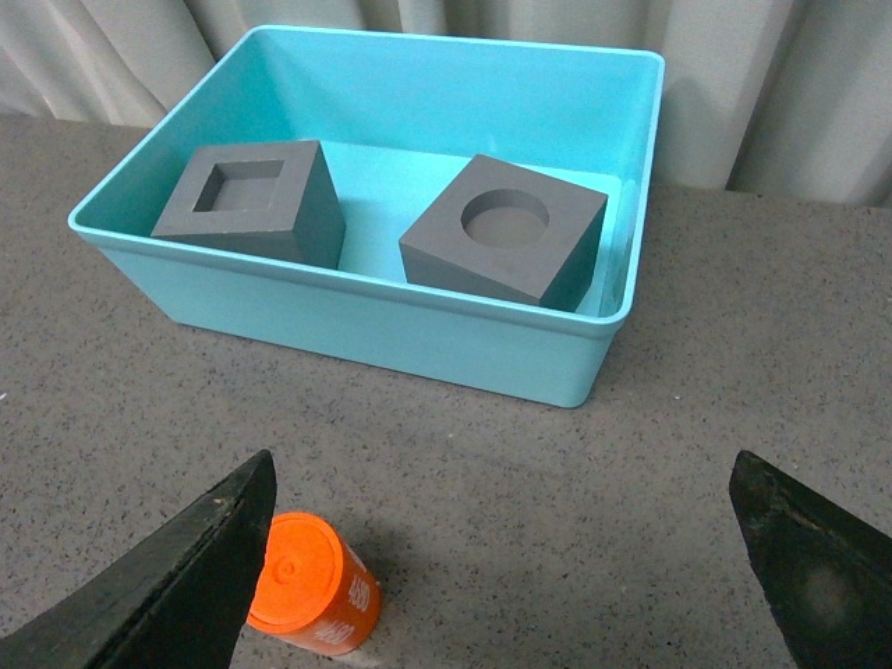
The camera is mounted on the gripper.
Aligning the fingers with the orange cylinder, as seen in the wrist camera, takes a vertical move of 12 centimetres down.
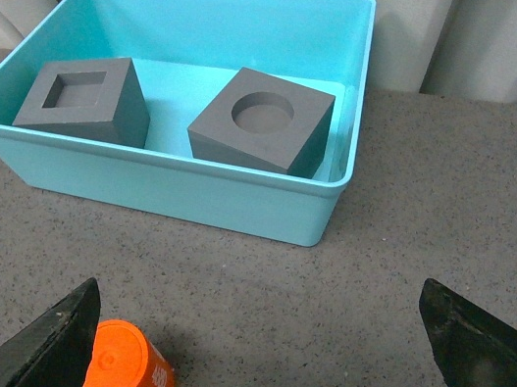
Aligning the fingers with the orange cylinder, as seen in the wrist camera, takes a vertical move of 12 centimetres down.
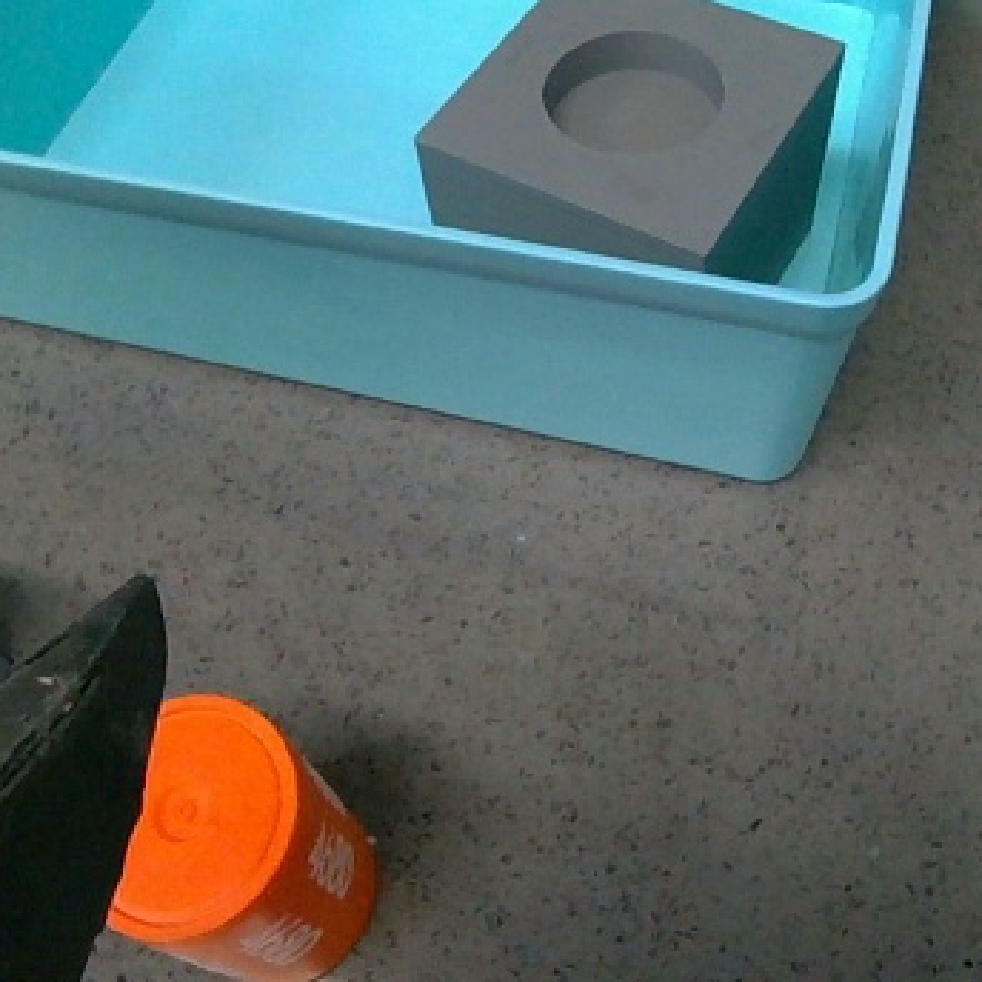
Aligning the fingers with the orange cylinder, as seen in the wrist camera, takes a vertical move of 12 centimetres down.
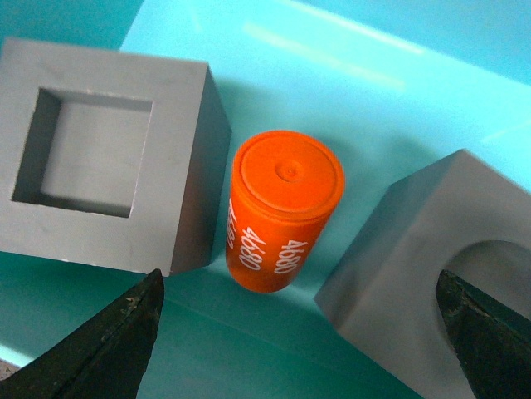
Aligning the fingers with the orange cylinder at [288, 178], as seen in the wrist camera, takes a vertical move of 2 centimetres up.
